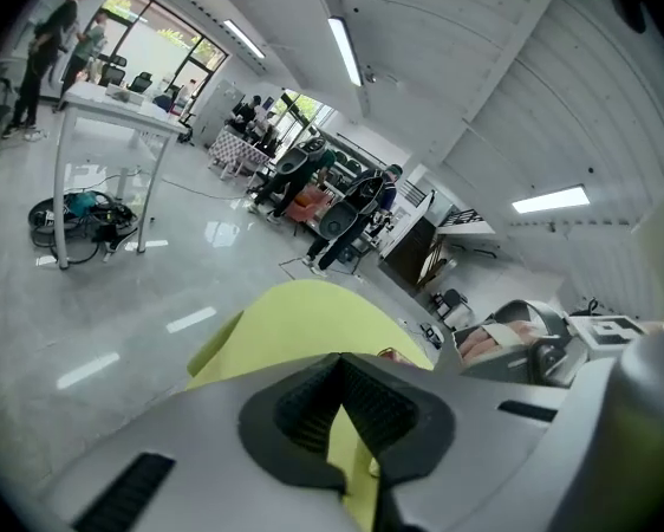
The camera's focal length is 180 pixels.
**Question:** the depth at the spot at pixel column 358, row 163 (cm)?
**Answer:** 312.0 centimetres

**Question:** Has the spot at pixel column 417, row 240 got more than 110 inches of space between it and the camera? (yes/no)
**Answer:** yes

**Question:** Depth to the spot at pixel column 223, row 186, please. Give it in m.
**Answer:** 2.555 metres

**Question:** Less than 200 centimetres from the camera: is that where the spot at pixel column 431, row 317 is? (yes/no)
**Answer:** no

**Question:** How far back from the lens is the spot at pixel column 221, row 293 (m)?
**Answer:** 1.147 metres

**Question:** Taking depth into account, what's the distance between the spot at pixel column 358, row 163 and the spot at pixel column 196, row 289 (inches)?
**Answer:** 129.4 inches

